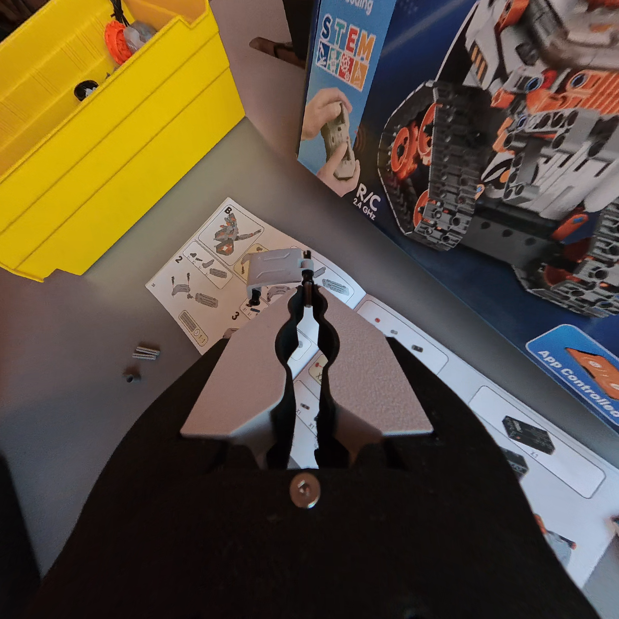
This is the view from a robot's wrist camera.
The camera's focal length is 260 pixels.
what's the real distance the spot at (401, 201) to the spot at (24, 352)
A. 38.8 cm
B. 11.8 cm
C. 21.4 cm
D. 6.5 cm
A
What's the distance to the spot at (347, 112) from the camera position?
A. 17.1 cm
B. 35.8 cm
A
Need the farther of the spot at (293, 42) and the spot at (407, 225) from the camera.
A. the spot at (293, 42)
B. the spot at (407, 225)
A
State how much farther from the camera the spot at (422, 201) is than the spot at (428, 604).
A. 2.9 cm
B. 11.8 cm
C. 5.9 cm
B
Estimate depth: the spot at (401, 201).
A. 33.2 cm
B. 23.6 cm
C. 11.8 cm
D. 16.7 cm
D
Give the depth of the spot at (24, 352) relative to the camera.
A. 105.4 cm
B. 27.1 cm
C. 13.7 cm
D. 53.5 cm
B
